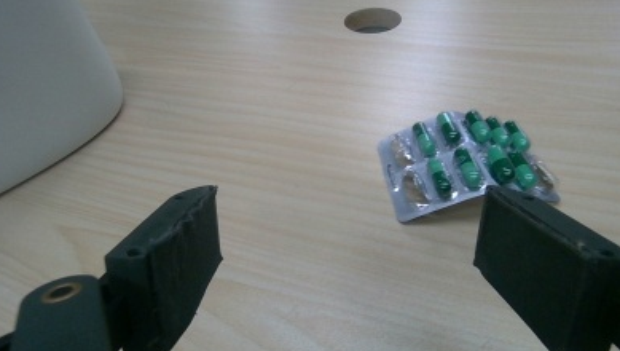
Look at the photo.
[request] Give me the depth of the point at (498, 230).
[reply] 3.3 inches
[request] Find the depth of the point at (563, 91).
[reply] 8.5 inches
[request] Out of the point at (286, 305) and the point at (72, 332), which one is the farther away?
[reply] the point at (286, 305)
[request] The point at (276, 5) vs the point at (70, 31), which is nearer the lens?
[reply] the point at (70, 31)
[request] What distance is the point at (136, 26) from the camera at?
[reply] 13.6 inches
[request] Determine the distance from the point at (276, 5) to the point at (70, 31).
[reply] 7.7 inches
